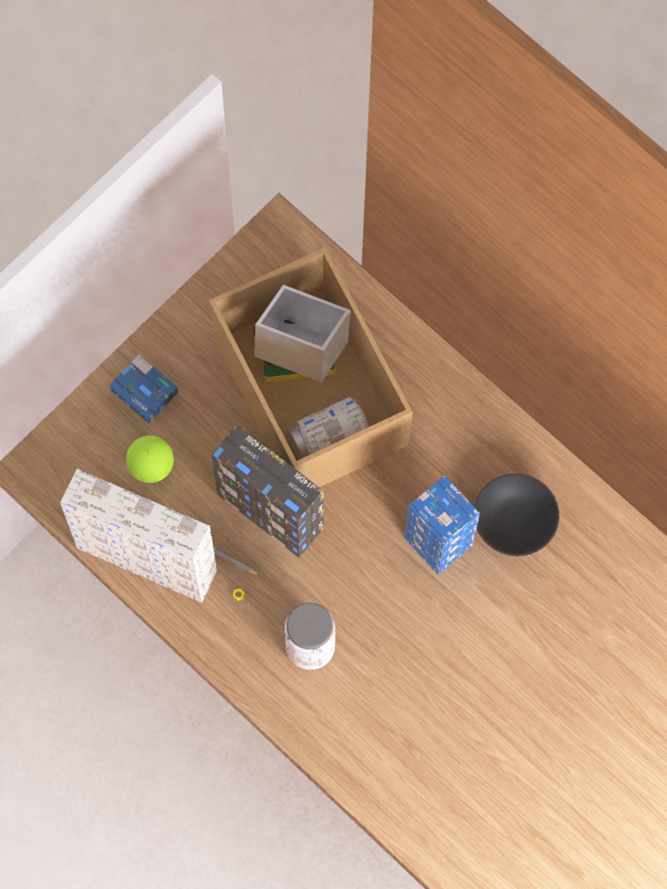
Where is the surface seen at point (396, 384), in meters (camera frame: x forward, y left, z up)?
(3.703, -0.096, 0.092)

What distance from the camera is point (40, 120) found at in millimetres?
4998

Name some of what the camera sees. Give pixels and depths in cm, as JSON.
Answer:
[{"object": "bin", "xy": [303, 338], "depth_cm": 377.0}, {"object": "pencil", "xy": [234, 561], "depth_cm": 378.5}]

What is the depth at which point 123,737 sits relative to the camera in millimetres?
4617

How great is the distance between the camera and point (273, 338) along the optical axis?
3.693m

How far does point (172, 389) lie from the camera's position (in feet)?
12.625

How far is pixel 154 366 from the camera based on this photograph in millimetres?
3889

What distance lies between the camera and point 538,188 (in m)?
3.784

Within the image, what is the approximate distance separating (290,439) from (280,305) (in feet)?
0.714

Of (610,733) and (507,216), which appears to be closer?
(610,733)

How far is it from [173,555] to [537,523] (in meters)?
0.614

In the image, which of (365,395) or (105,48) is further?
(105,48)

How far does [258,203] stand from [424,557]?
54.03 inches

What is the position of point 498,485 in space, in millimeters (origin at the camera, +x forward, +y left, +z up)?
(3805, -259, -65)

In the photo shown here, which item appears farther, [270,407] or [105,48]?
[105,48]

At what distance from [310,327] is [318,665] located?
20.65 inches

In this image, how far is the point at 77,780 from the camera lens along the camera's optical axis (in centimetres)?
459.2

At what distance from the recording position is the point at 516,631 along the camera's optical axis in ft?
12.345
